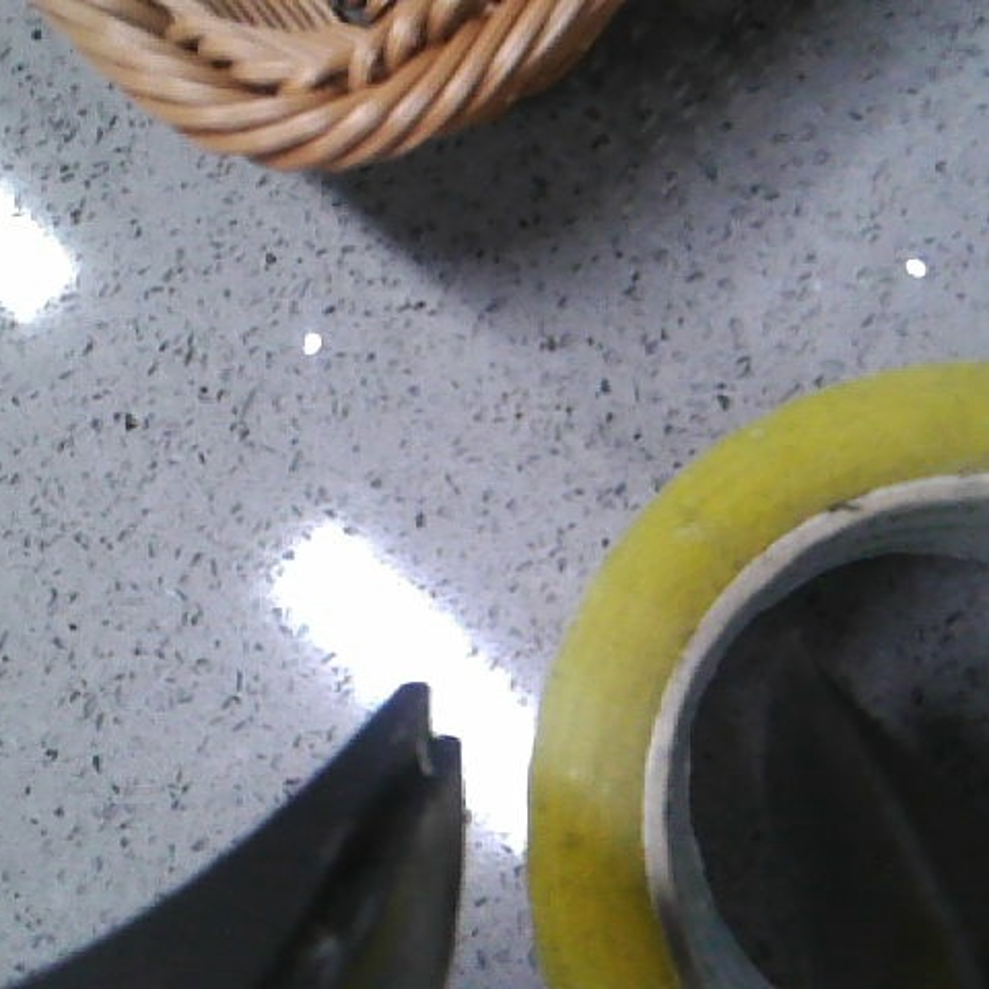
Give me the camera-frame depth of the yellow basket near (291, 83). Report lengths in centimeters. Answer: 13.3
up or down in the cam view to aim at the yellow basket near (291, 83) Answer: up
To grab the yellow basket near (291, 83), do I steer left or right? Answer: left
